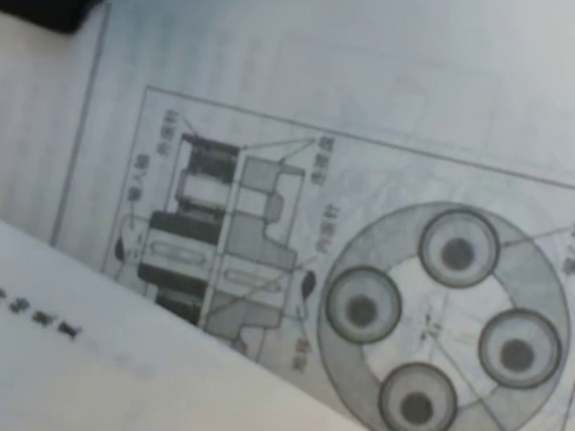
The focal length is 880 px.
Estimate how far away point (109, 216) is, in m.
0.131
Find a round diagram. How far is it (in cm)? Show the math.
Location: (446, 319)
Edges: (319, 327), (568, 327)
Span in pixels = 568 − 319 = 249 px
True span ≈ 3.4 cm
Depth = focal length × true span ÷ span in pixels = 880 × 3.4 ÷ 249 = 12.0 cm
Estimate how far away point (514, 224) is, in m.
0.116
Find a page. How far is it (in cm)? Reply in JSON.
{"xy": [491, 200], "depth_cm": 11.6}
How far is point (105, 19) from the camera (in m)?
0.136
